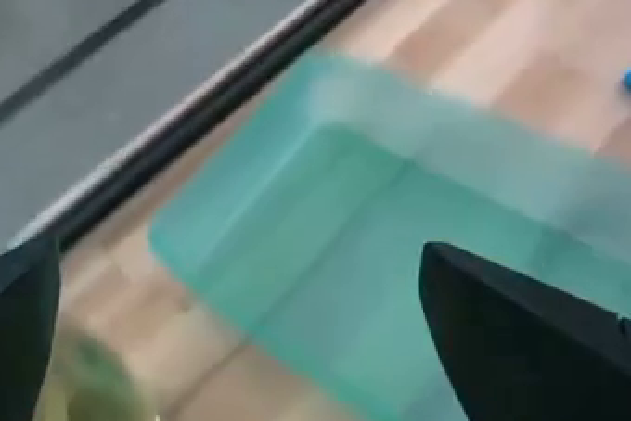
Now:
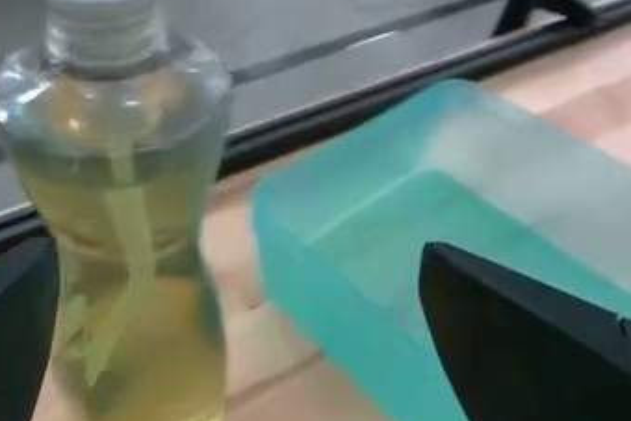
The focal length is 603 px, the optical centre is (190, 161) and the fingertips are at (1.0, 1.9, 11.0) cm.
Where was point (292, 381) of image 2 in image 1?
[229, 368]
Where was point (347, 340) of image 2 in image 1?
[272, 319]
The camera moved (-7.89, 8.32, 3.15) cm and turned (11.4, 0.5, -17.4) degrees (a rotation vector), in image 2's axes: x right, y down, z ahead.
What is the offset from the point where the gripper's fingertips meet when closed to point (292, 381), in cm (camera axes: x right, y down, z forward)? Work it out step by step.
In image 1: (229, 368)
Lens distortion: small
Corrected for the turn = (229, 368) rotated by (-11.4, -0.5, 17.4) degrees = (138, 514)
Disparity in x = 138 - 292 = -154 px
Pixels from centre = 138 - 190 = -52 px
Depth = (focal length * move right - pixels from centre * move ahead) / disparity = (603 * (-7.89) - (-52) * 3.15) / (-154) = (-4757.67 - (-163.8)) / (-154) = -4593.87 / (-154) = 29.8 cm
Right of the camera = (x - centre x) * depth / focal length = (292 - 190) * 29.8 / 603 = 5.0 cm
Down from the camera = (y - centre y) * depth / focal length = (381 - 161) * 29.8 / 603 = 10.9 cm
Offset = (right, down, depth) - fingertips = (5.0, 10.9, 29.8) - (1.0, 1.9, 11.0) = (4.0, 9.0, 18.8) cm
Between the fingers? no
